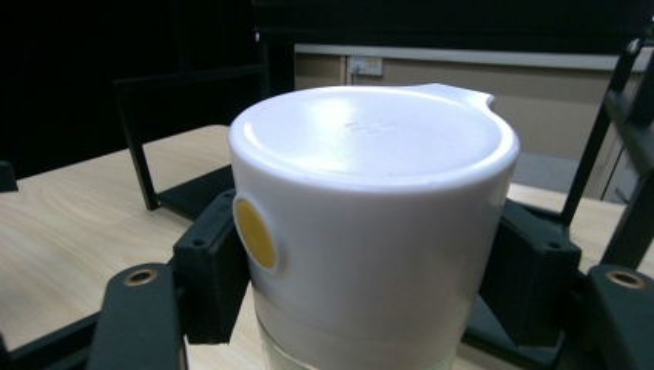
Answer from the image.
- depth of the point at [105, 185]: 48.8 centimetres
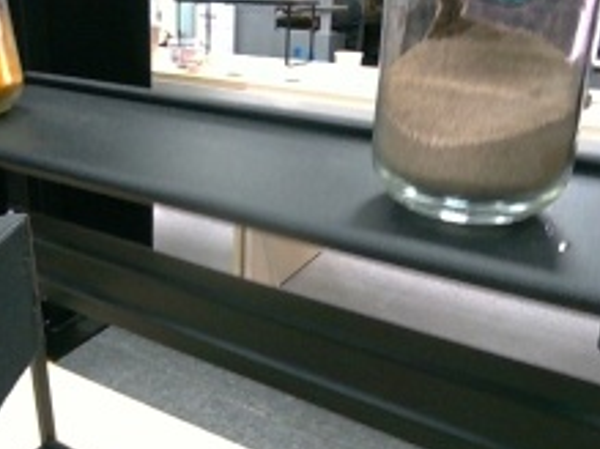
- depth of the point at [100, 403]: 49.5 centimetres
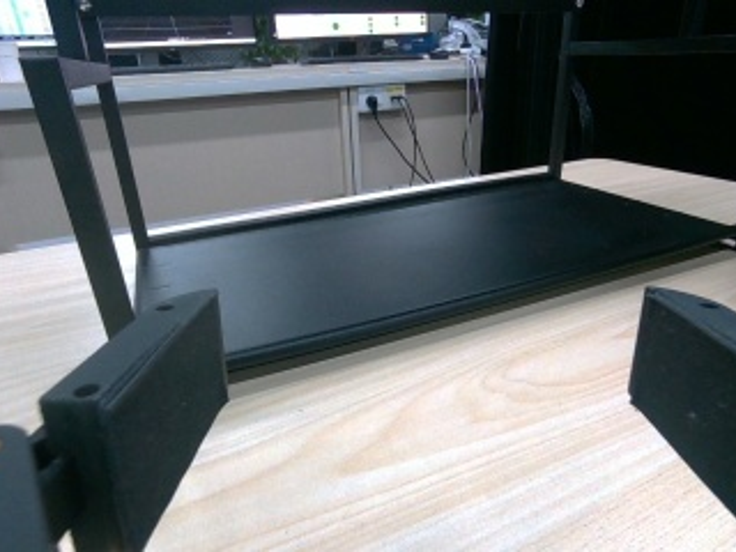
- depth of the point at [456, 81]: 160.0 centimetres
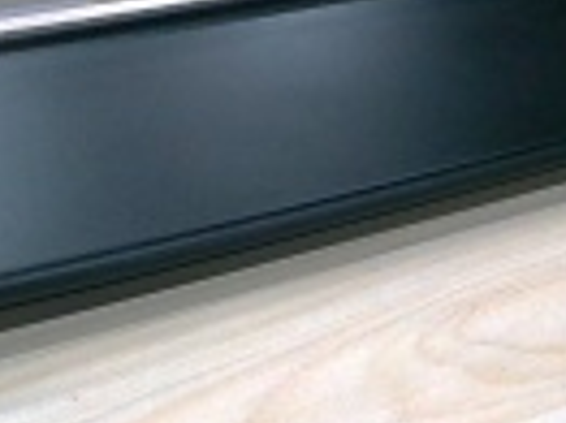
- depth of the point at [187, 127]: 39.6 centimetres
